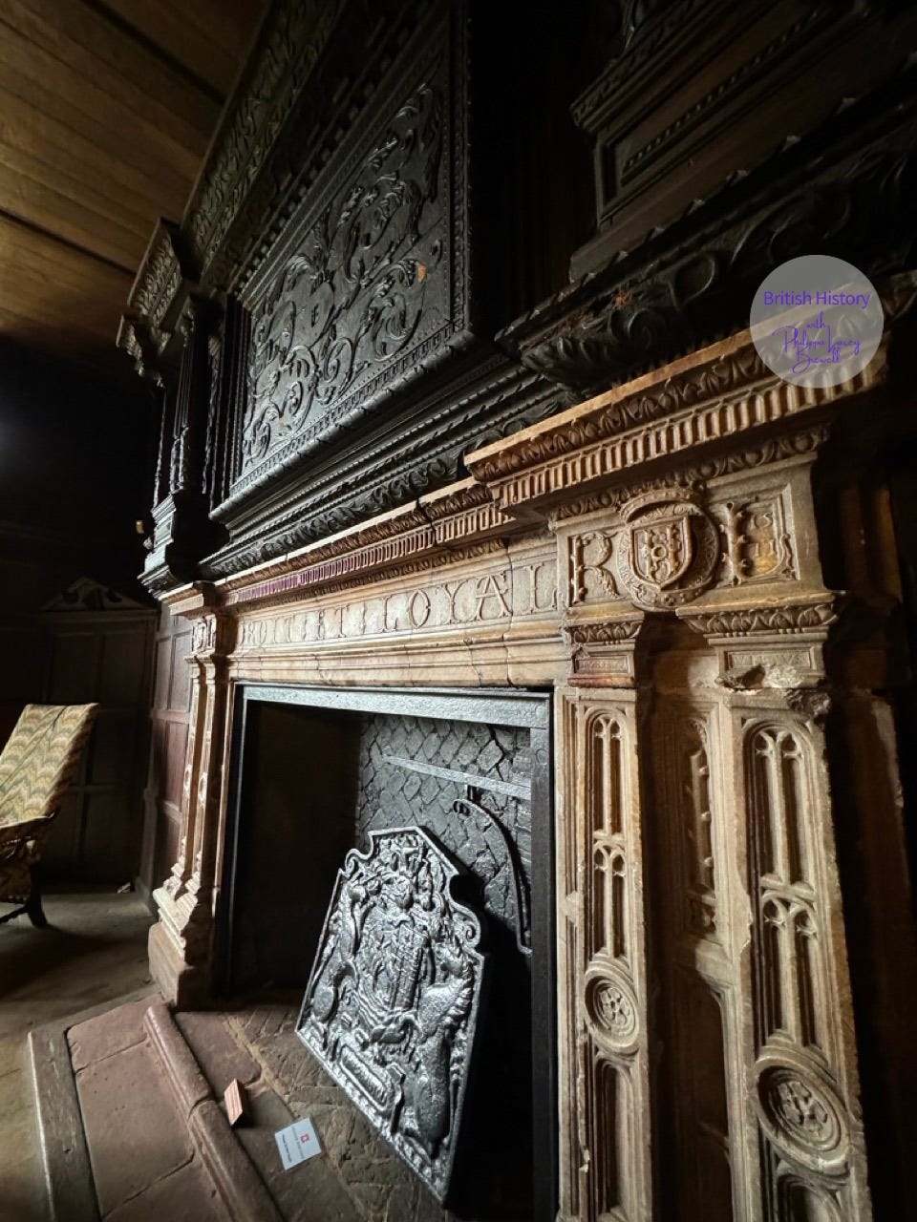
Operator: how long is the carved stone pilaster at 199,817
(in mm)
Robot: It's about 1681 millimeters long.
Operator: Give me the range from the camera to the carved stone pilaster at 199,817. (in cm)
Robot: 241.1 centimeters or so.
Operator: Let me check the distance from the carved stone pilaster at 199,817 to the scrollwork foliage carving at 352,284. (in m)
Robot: ~2.065 meters
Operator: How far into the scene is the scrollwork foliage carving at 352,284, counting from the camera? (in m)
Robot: About 1.819 meters.
